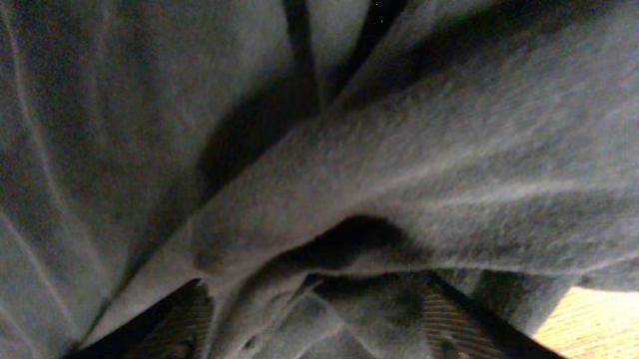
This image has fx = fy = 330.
alignment offset from the gripper's centerline to the cloth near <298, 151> (inches) ... 0.2 left and 1.8 up
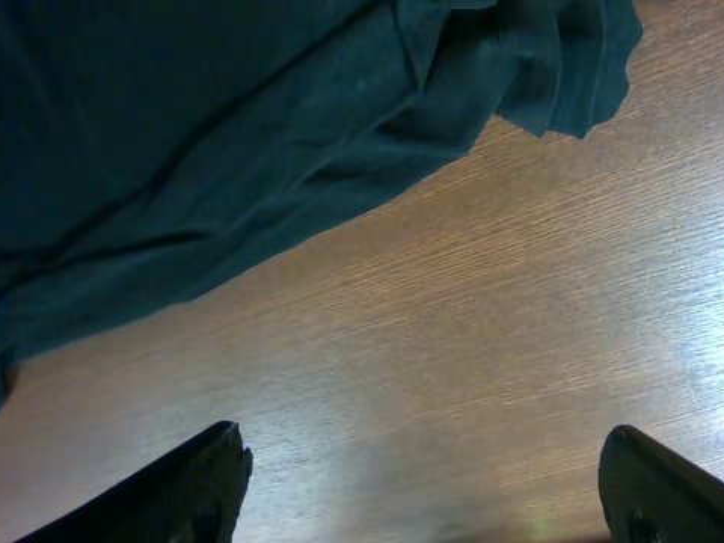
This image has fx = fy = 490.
alignment offset from the gripper's centerline to the dark garment near <174, 134> (inches) ... 5.7 left and 1.0 up
